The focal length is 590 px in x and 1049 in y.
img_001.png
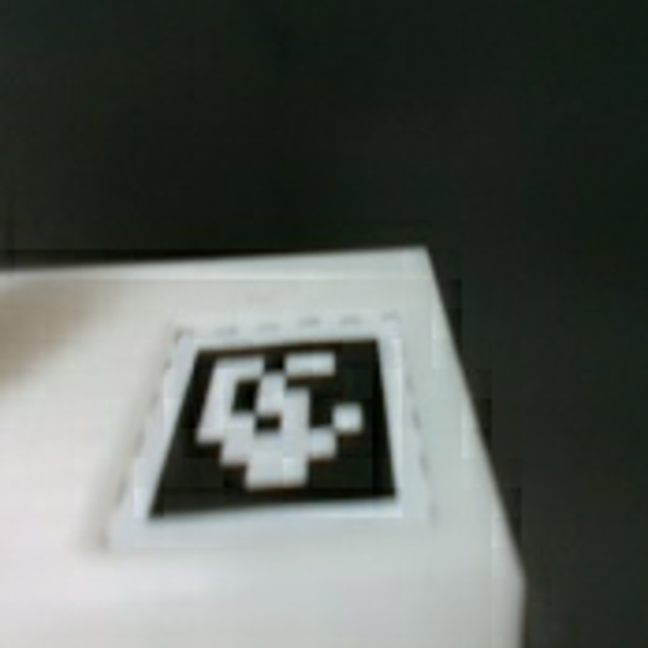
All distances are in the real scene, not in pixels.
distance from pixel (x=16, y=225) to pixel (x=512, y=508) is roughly 12 centimeters
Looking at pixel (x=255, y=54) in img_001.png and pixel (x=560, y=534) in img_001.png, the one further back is pixel (x=560, y=534) in img_001.png.
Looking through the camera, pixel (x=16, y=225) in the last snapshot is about 13 centimeters away.
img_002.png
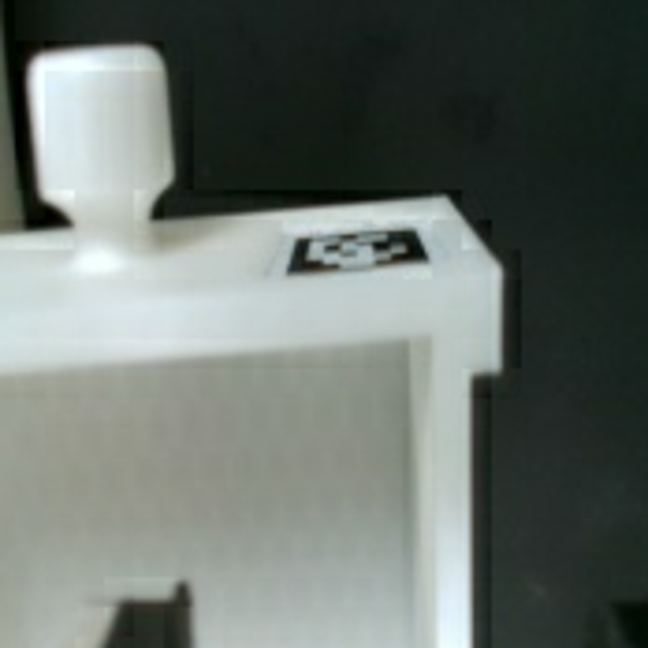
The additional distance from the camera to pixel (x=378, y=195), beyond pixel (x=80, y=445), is 4 centimeters.
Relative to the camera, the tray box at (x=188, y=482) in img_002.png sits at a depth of 12 centimeters.
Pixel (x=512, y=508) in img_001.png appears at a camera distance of 15 centimeters.
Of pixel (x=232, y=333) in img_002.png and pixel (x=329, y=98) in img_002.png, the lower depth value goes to pixel (x=232, y=333) in img_002.png.
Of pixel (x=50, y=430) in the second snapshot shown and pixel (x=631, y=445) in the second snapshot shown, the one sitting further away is pixel (x=631, y=445) in the second snapshot shown.
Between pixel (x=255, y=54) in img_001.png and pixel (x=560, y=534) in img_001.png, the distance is 10 centimeters.
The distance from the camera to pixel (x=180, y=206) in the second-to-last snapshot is 13 centimeters.
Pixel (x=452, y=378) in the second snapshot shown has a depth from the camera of 7 centimeters.
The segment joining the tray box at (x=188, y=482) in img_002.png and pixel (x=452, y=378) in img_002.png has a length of 7 centimeters.
